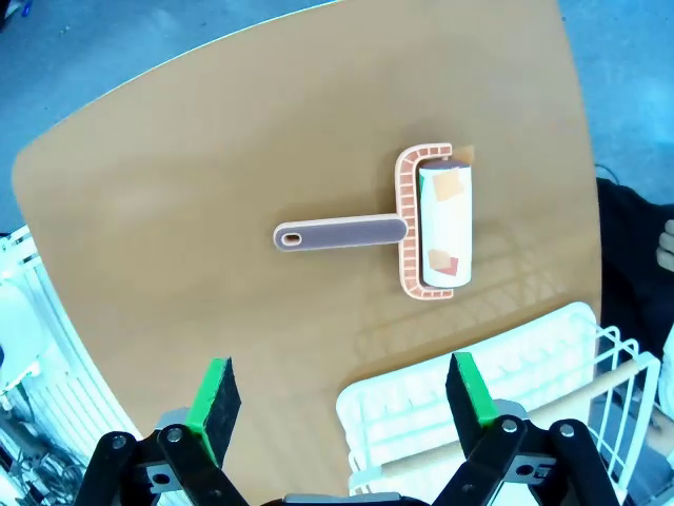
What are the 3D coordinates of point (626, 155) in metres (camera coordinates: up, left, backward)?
(0.378, -1.061, -1.077)

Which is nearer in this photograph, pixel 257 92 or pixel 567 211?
pixel 257 92

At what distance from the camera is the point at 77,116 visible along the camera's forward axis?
28.4cm

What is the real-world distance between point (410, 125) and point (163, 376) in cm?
35.8

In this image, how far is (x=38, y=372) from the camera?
0.46 meters

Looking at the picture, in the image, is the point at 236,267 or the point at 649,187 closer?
the point at 236,267

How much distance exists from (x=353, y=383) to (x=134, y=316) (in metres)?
0.24

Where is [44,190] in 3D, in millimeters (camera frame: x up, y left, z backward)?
(70, 295, -304)

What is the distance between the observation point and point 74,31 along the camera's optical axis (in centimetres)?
85.4

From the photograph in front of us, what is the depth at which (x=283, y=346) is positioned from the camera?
1.216 ft

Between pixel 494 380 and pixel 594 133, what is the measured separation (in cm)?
112.5

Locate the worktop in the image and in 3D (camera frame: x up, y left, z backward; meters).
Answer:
(211,137), at (0.104, 0.106, -0.304)

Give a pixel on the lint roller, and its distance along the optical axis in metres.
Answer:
(421, 222), 0.318 metres

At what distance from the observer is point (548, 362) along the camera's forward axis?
389mm

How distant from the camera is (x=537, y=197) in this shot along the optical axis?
33.3 cm

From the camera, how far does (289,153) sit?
0.31 m

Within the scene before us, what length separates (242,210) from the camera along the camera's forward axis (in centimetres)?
32.6

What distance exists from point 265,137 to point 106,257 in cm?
19.8

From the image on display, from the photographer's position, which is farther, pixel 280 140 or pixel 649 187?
pixel 649 187
